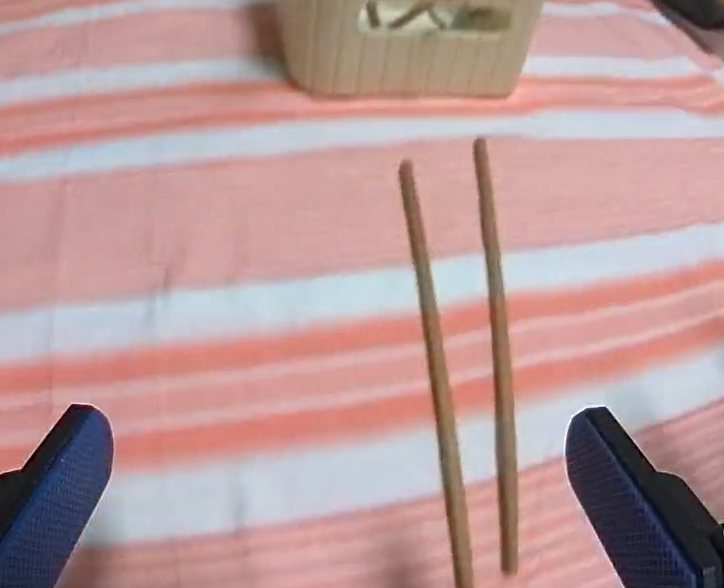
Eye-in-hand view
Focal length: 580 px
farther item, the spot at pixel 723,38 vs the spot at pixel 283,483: The spot at pixel 723,38
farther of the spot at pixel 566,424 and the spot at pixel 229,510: The spot at pixel 566,424
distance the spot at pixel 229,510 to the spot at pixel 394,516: 56 mm
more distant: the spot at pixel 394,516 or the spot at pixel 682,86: The spot at pixel 682,86
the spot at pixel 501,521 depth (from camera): 195 mm
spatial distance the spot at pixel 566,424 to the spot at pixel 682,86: 364 mm
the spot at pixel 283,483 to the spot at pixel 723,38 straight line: 574 mm
